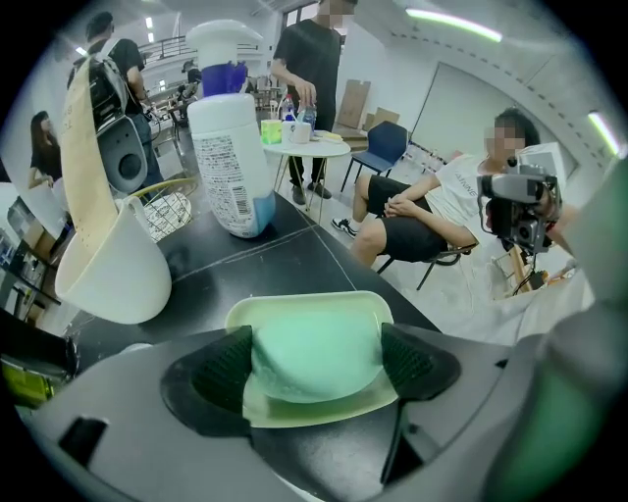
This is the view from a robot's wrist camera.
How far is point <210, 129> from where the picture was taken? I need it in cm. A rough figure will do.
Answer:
Roughly 6 cm.
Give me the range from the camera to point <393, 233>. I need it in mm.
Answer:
Roughly 522 mm.
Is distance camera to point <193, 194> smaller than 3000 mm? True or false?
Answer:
True.
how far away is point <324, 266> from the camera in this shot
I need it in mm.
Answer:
Roughly 147 mm.
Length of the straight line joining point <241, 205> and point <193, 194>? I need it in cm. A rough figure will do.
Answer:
Roughly 191 cm.
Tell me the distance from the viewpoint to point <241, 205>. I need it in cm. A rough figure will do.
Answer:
Roughly 11 cm.
